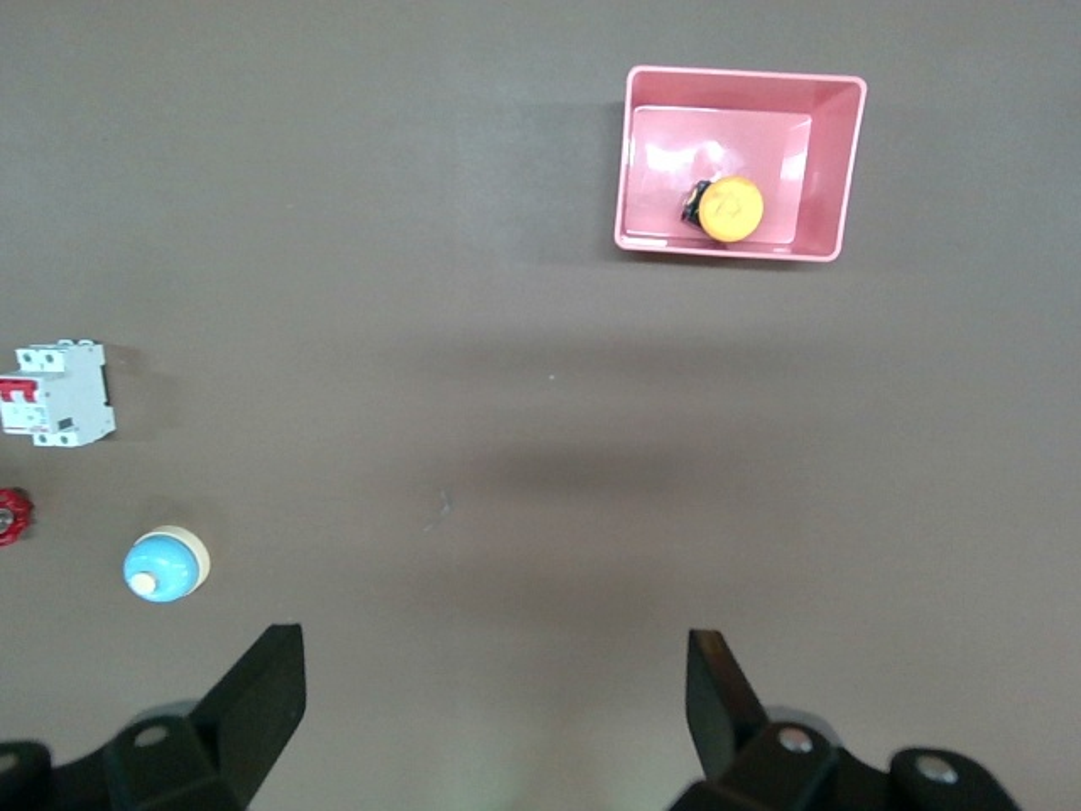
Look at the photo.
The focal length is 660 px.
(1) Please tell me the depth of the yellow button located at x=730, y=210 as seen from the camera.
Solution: 40cm, roughly.
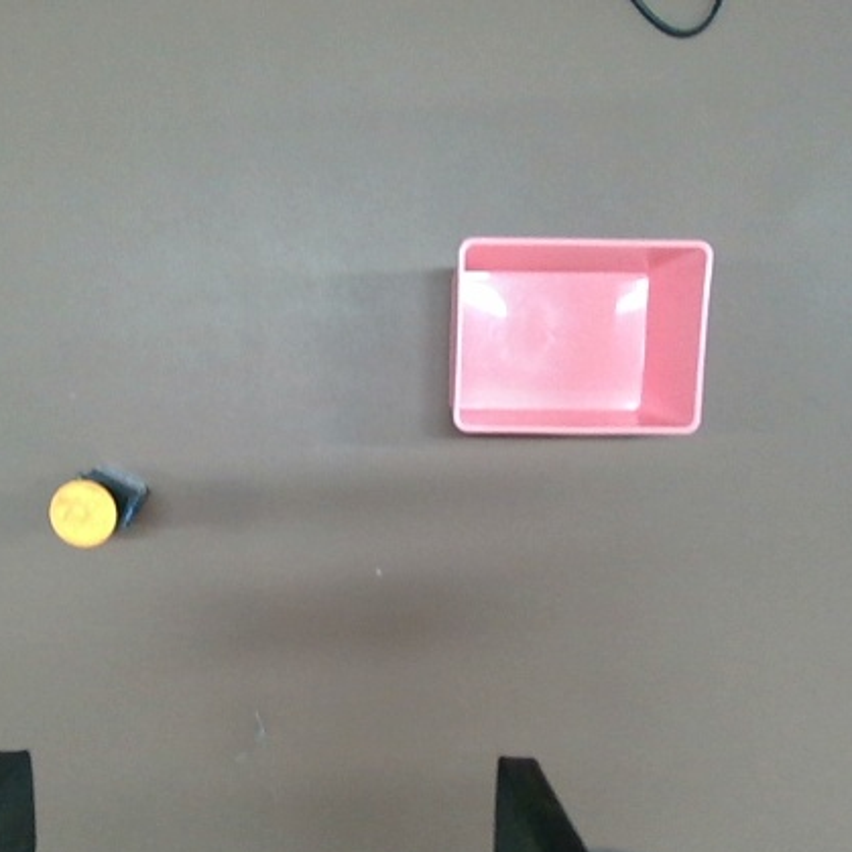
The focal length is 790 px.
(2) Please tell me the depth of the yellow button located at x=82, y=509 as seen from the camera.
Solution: 46cm, roughly.
